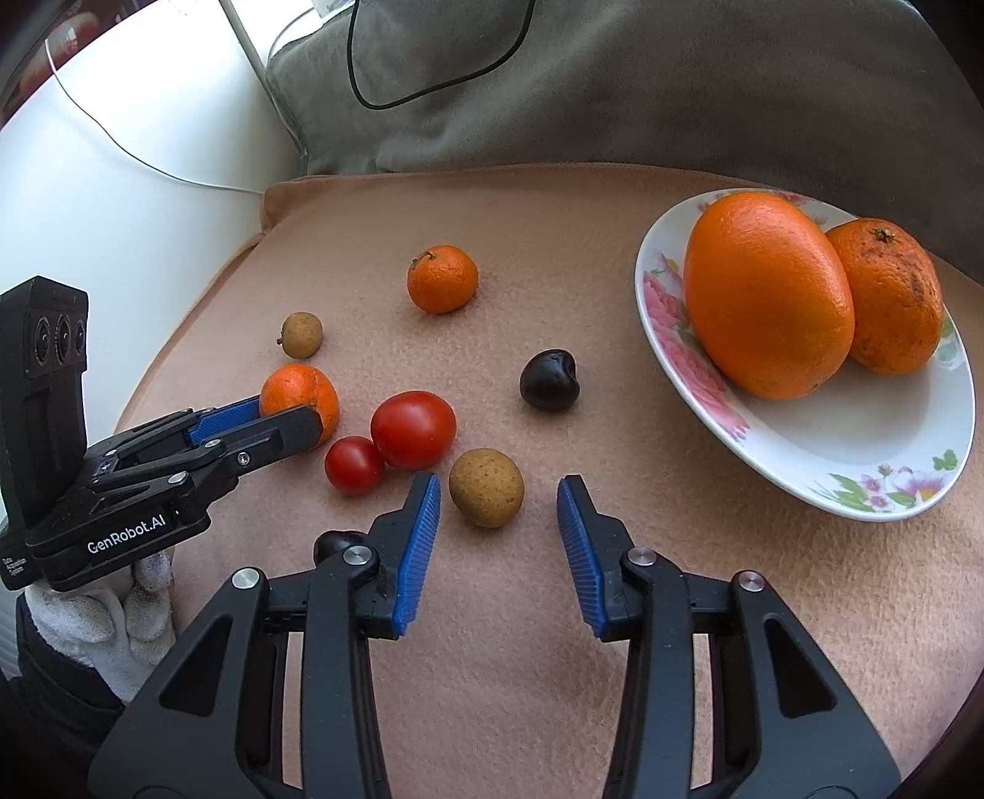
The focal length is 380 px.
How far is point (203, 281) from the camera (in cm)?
32.6
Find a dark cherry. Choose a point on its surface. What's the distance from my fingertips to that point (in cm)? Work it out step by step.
Where the fingertips would meet: pixel (497, 492), depth: about 12.9 cm
Dark cherry: pixel (549, 380), depth: about 14.0 cm
Ahead = object depth - fingertip depth = 14.0 - 12.9 = 1.1 cm
Right of the fingertips: about 1.9 cm
Down from the fingertips: about -3.9 cm
Total distance = sqrt(ahead^2 + right^2 + down^2) = sqrt(1.1^2 + 1.9^2 + (-3.9)^2) = 4.5 cm
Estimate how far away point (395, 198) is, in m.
0.303
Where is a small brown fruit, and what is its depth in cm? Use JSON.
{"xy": [486, 495], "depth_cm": 11.8}
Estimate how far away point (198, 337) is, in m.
0.287
